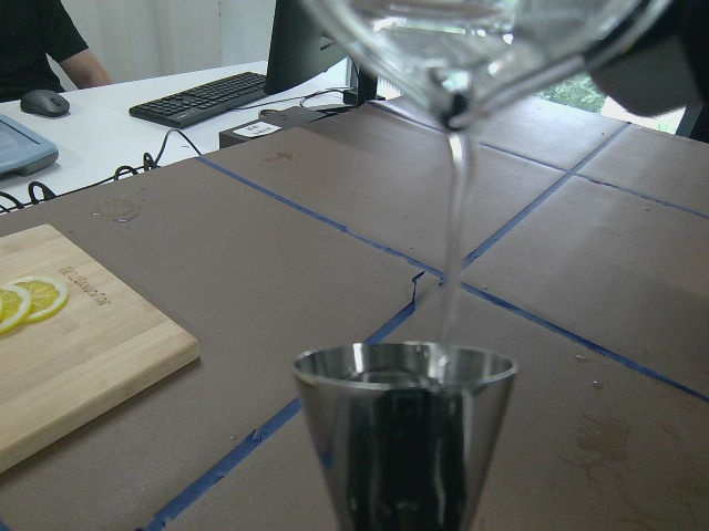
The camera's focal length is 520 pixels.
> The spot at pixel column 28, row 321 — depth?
about 38.0 centimetres
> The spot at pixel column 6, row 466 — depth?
about 29.9 centimetres
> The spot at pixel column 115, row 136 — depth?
about 99.9 centimetres
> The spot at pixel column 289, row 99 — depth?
about 132.0 centimetres
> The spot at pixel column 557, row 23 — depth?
about 7.2 centimetres
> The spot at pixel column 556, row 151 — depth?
about 88.2 centimetres
